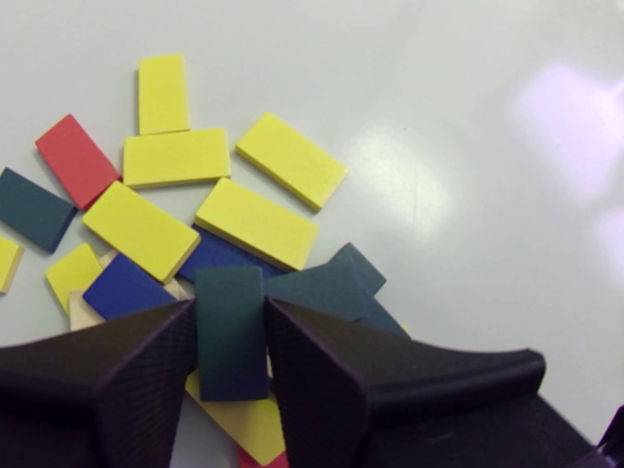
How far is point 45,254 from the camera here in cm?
11.8

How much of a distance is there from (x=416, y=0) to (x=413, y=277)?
0.170 meters

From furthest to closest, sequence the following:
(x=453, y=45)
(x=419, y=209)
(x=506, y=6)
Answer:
(x=506, y=6) > (x=453, y=45) > (x=419, y=209)

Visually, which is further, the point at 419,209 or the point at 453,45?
the point at 453,45

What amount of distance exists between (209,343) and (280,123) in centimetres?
9.0

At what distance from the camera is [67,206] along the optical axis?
12.0 cm

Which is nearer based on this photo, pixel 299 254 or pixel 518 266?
pixel 299 254

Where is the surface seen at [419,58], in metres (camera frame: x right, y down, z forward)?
(0.062, -0.091, 0.181)

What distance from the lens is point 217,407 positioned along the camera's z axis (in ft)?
0.381

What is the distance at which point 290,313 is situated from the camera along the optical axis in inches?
4.10

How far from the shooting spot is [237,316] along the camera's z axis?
12.7 cm

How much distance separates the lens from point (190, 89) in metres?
0.148

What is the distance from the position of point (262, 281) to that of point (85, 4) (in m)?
0.177

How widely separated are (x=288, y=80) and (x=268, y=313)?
102 mm

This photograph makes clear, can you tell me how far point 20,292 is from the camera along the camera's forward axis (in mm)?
112

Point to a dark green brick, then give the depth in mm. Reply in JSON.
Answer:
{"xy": [231, 335], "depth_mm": 126}

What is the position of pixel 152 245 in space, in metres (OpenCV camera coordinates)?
(-0.054, 0.004, 0.120)

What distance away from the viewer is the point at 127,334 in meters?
0.076
